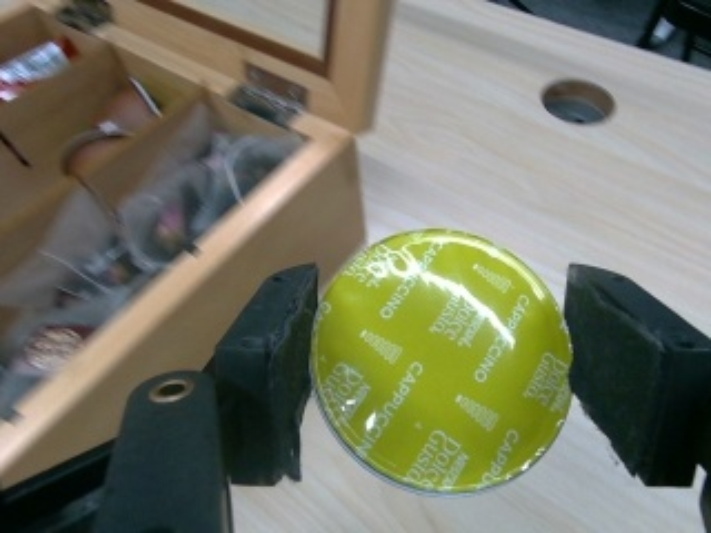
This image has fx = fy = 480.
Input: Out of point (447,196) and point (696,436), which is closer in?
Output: point (696,436)
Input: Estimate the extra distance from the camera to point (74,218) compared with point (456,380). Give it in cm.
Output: approximately 12.2cm
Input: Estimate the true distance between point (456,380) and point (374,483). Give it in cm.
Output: approximately 13.5cm
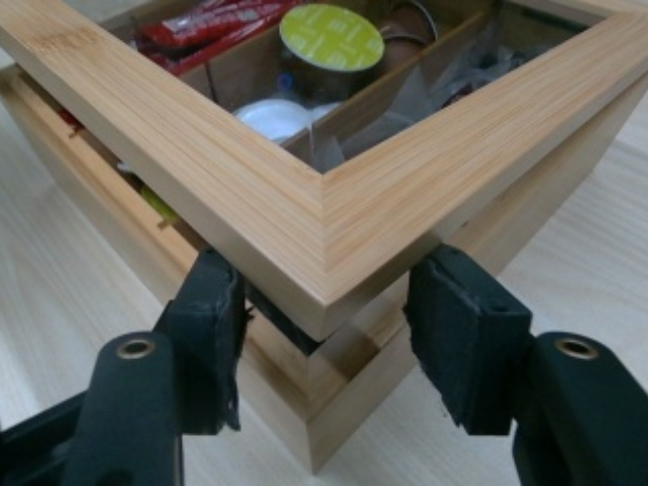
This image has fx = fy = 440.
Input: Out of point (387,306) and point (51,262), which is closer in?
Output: point (387,306)
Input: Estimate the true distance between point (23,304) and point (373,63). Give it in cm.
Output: approximately 21.2cm
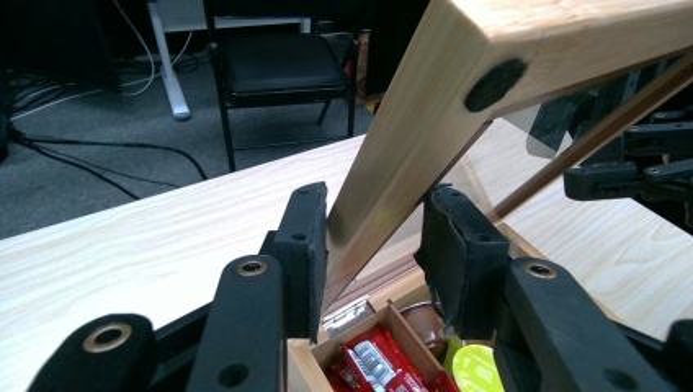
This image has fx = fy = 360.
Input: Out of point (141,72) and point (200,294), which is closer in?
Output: point (200,294)
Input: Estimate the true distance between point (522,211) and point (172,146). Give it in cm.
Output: approximately 138.3cm
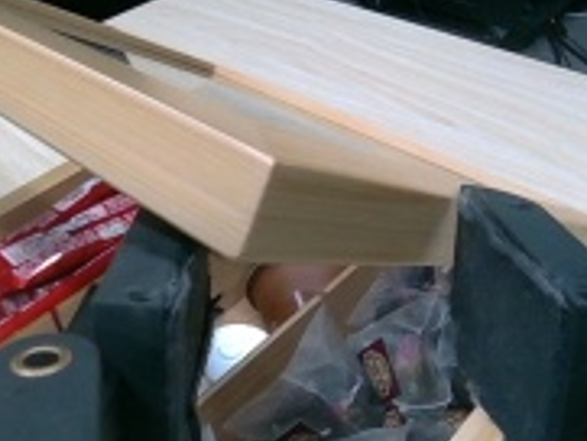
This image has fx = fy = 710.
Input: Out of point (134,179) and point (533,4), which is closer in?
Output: point (134,179)
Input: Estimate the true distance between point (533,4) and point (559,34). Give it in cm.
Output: approximately 11.3cm
